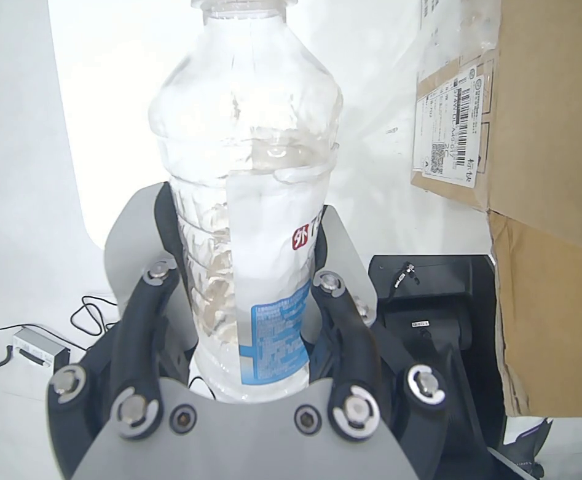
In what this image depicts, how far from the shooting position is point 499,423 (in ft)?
2.47

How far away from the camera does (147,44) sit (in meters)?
0.32

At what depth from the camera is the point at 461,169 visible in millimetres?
234

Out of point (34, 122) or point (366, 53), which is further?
point (34, 122)

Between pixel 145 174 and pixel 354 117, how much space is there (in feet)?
0.91

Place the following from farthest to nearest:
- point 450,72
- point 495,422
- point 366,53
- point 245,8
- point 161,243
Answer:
point 495,422
point 366,53
point 450,72
point 161,243
point 245,8

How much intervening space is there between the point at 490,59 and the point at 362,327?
198 millimetres

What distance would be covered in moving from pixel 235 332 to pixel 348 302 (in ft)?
0.16

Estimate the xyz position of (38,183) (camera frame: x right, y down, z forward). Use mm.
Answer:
(-1006, -219, 1009)

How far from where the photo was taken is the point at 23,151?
973 millimetres

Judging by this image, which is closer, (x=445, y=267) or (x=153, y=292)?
(x=153, y=292)

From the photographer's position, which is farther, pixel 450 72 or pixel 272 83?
pixel 450 72

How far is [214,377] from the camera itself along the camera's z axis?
130 mm

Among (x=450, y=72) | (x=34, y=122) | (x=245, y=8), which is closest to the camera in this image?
(x=245, y=8)

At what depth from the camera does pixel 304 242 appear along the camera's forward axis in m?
0.10

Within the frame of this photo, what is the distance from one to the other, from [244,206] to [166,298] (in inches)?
1.44

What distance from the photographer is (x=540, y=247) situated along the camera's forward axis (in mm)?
187

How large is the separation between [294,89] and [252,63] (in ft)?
0.04

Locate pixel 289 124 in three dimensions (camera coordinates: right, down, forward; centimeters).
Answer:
(0.0, -3.2, 8.0)

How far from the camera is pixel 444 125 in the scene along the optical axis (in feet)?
0.85

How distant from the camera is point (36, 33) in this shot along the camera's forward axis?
0.84m

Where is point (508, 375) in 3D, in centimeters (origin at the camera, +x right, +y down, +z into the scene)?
(13.0, 8.1, 19.3)

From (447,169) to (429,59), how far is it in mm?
118
